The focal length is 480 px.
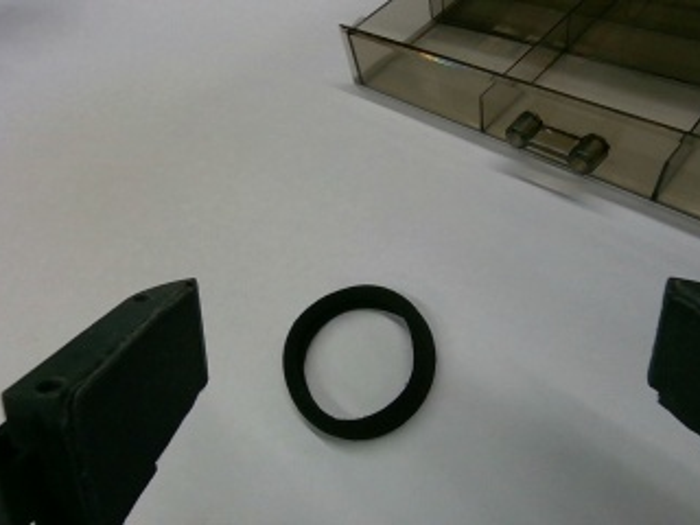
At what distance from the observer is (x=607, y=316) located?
137 mm

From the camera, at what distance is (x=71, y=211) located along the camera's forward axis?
227 millimetres

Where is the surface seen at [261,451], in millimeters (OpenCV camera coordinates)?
(-25, 54, 136)

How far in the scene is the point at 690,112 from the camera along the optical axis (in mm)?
177

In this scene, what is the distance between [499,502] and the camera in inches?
4.49

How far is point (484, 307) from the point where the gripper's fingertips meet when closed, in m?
0.045

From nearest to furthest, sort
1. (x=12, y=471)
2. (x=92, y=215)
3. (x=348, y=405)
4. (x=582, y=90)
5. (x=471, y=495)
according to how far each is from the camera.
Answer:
(x=12, y=471) < (x=471, y=495) < (x=348, y=405) < (x=582, y=90) < (x=92, y=215)

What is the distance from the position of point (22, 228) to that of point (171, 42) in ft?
0.528

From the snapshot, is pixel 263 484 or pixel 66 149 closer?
pixel 263 484

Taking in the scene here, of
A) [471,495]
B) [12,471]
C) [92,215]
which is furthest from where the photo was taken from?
[92,215]

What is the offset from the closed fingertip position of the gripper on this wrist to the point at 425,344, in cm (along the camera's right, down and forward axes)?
(0.6, 1.8, 3.0)

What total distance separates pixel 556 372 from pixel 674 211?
7.5 cm

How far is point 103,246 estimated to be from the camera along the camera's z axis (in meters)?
0.206

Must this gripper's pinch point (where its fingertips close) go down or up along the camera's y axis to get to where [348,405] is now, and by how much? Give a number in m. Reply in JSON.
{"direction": "down", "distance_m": 0.035}

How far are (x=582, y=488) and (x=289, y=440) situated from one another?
0.255 ft

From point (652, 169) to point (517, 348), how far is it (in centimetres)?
7.6

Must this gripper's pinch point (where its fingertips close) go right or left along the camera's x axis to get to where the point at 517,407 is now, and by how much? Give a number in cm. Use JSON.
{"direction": "right", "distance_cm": 2.9}

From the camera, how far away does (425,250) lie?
0.547 feet

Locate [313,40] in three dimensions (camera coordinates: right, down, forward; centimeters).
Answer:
(-2.1, -13.0, 27.9)

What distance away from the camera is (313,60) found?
265 mm

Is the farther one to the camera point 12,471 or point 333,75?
point 333,75

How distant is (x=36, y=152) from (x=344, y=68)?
0.173 meters

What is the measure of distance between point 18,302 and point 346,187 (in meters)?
0.138

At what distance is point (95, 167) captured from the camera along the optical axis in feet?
0.806

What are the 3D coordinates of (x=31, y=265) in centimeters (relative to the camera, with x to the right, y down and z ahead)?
(-13.4, 0.1, 20.9)

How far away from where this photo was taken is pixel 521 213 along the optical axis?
16.8cm

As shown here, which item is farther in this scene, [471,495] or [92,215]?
[92,215]
